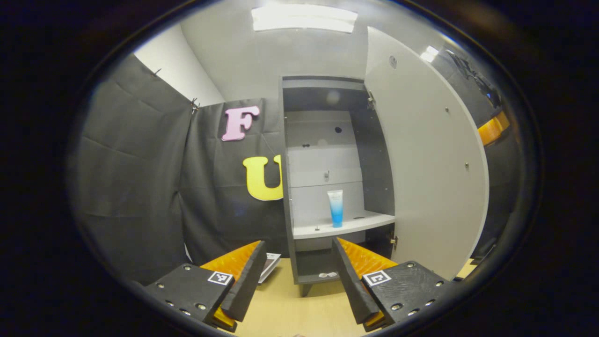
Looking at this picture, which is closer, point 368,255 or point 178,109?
point 368,255

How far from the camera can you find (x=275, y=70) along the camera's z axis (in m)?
1.979

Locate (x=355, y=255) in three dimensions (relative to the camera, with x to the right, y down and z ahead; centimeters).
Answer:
(4.9, 8.3, 10.1)

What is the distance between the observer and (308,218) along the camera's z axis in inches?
27.58

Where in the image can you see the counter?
(299, 309)

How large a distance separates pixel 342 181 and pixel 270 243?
67.2cm

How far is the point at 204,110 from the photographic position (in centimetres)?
110.8

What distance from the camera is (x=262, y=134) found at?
1097 mm

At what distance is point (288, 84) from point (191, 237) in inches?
49.80

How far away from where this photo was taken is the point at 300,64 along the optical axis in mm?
1856

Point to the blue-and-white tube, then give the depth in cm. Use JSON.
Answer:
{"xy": [335, 208], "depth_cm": 47.4}

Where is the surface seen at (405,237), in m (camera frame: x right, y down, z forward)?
(0.348, 0.250, 0.340)

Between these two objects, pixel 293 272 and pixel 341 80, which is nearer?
pixel 293 272

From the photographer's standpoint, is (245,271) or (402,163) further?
(402,163)

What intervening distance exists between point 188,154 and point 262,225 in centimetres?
84.2

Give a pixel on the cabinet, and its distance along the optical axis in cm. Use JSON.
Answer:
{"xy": [327, 178], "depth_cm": 73.8}

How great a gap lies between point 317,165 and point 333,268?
54.9 cm

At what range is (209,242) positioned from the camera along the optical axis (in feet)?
2.725

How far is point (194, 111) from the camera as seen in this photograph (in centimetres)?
109.0

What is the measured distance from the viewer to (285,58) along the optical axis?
1.694 meters
